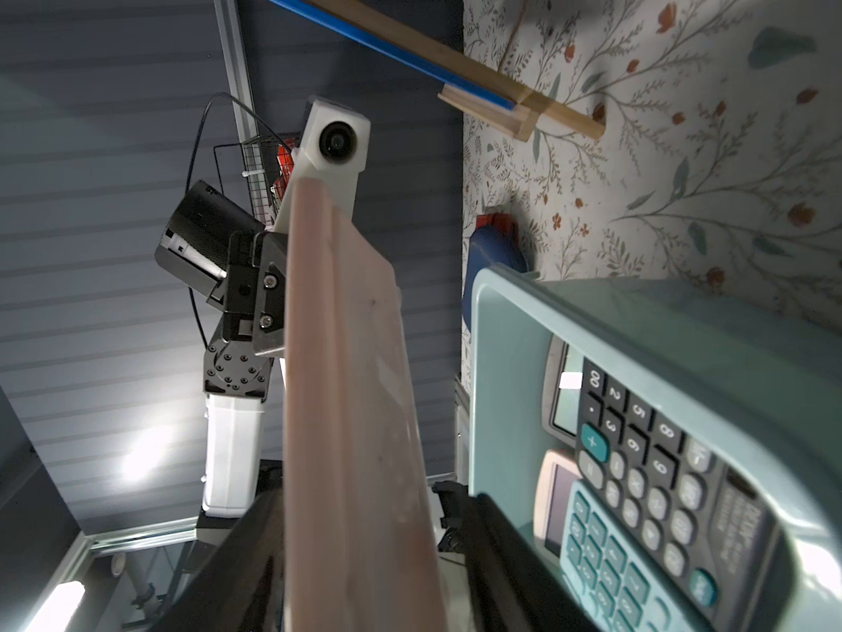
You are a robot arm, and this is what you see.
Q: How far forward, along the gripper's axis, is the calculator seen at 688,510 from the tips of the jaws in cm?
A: about 5.7 centimetres
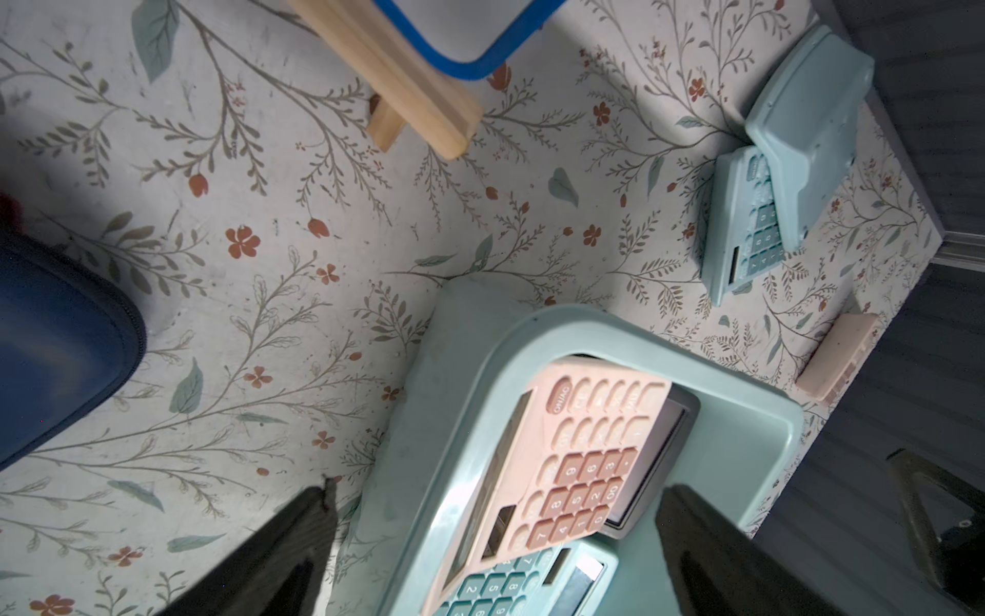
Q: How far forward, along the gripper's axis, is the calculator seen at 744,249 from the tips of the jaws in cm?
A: about 23.9 centimetres
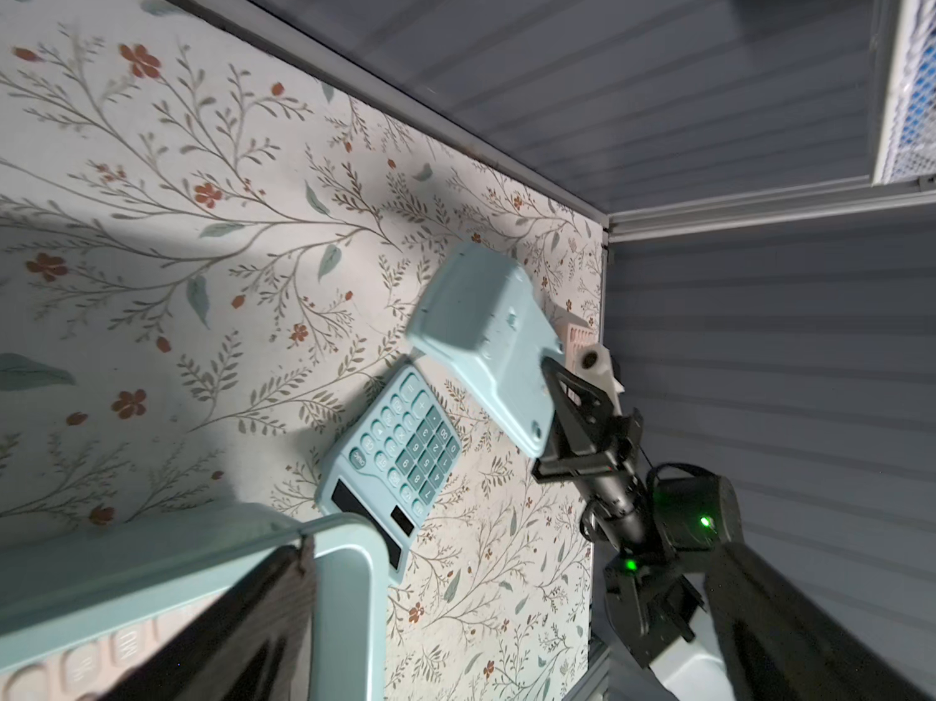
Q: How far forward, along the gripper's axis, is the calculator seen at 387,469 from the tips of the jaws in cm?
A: about 21.0 centimetres
